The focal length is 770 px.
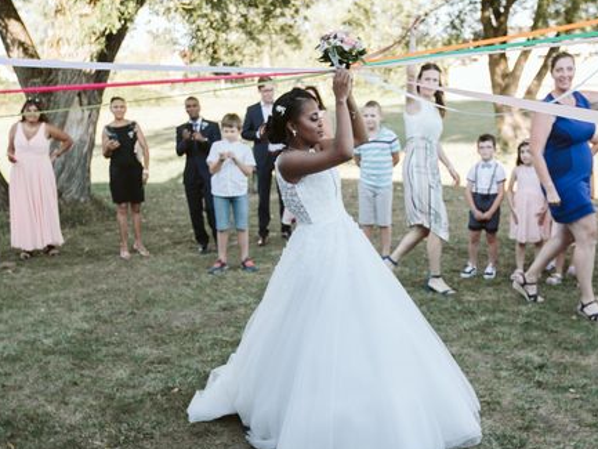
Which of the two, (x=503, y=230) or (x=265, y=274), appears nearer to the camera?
(x=265, y=274)

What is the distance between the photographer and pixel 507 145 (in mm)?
18966

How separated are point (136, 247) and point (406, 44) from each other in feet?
34.8

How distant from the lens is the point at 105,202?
14.2 m

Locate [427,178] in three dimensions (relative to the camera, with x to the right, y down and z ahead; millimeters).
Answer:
(1216, -430, 7282)

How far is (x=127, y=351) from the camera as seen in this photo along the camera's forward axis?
604cm

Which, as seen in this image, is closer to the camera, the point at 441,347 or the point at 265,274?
the point at 441,347

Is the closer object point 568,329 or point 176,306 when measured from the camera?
point 568,329

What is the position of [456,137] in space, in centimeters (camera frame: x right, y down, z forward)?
(535, -295, 2615)

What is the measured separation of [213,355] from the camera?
19.1 feet

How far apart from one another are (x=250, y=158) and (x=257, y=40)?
21.7 feet

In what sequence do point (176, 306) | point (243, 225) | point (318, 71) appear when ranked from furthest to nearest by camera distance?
point (243, 225) → point (176, 306) → point (318, 71)

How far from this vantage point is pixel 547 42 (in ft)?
13.8

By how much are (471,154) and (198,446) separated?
668 inches

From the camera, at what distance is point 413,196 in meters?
7.30

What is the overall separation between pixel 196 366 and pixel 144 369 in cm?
38

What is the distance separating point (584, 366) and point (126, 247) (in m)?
6.12

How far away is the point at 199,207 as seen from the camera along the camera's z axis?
985 cm

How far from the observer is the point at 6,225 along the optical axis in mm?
12319

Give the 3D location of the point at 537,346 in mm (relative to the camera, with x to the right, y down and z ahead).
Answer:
(1809, 919, 5730)

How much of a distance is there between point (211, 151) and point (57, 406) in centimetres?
422

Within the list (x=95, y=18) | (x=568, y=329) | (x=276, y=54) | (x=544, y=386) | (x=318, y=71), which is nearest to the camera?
(x=318, y=71)

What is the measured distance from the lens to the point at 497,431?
431 cm
